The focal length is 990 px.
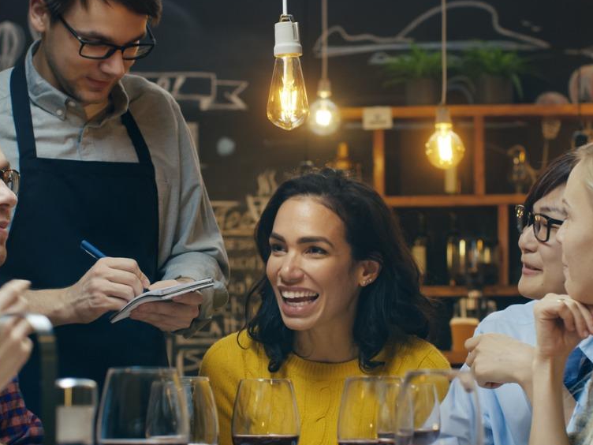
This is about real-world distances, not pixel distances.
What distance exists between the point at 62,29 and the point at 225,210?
3.18m

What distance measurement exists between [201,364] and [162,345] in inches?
5.2

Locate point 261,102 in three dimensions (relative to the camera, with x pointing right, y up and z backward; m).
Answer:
(-0.20, 0.67, -5.54)

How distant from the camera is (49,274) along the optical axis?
238 cm

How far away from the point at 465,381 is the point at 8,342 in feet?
1.85

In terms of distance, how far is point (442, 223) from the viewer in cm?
554

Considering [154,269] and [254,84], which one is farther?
[254,84]

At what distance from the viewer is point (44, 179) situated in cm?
239

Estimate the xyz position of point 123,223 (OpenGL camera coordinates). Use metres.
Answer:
(-0.43, 0.00, -2.47)

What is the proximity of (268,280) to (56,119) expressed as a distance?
2.41 feet

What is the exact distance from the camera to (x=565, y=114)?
5293mm

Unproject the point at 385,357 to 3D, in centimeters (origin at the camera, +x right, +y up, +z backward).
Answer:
(24, -36, -263)

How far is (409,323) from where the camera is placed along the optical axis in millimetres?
2717

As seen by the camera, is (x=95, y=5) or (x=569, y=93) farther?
(x=569, y=93)

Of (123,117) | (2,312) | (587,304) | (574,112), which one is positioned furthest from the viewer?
(574,112)

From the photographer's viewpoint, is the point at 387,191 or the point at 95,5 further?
the point at 387,191

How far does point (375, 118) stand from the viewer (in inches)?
208

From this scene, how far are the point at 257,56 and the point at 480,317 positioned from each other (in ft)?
6.22

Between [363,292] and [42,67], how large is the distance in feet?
3.45

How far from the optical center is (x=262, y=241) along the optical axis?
2851 mm

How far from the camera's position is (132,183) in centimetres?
248

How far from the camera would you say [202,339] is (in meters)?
5.44

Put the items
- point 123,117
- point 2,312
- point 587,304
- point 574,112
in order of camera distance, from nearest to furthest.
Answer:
point 2,312 → point 587,304 → point 123,117 → point 574,112
